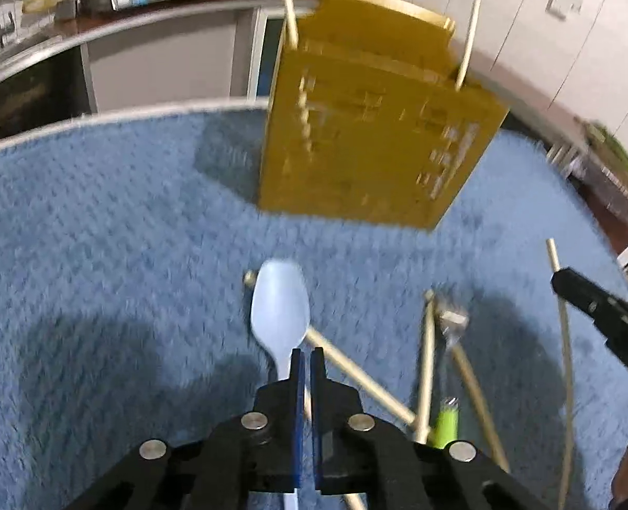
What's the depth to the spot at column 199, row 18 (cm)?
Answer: roughly 78.3cm
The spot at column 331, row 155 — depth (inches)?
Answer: roughly 8.0in
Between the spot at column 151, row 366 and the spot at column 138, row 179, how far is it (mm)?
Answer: roughly 157mm
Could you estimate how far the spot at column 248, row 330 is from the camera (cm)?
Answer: roughly 18.1cm
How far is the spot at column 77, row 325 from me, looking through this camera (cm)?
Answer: roughly 15.4cm
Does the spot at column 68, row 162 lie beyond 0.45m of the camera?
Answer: nope
